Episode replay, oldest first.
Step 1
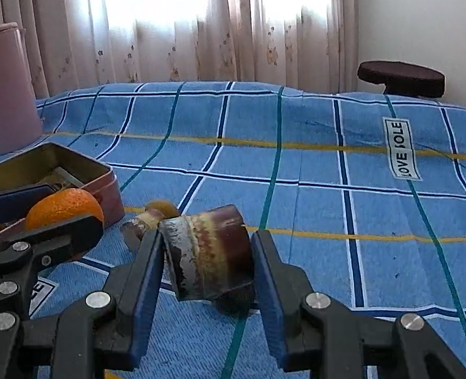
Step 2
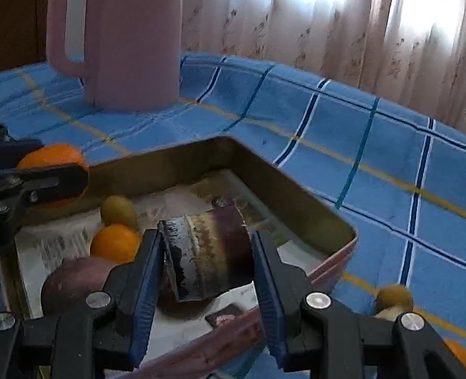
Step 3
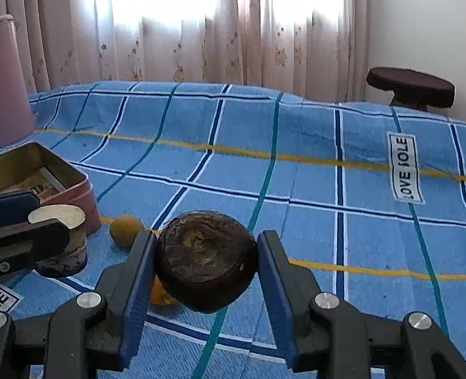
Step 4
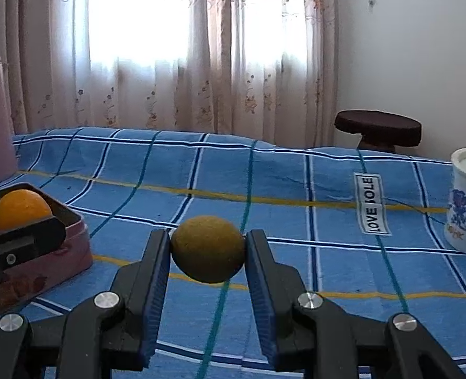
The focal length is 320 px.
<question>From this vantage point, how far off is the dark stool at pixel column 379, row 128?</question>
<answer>182.0 cm</answer>
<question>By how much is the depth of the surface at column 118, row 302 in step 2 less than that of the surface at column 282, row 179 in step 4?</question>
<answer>32.9 cm</answer>
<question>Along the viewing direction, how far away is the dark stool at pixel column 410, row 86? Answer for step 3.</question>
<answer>163.1 cm</answer>
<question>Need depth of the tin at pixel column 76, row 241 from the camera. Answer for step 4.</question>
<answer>25.7 cm</answer>
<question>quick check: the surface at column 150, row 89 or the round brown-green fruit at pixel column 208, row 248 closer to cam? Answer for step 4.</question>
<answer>the round brown-green fruit at pixel column 208, row 248</answer>
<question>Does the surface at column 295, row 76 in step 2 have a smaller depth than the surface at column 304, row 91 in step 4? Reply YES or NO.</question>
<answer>YES</answer>
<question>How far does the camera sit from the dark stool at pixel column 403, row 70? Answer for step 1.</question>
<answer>176.2 cm</answer>
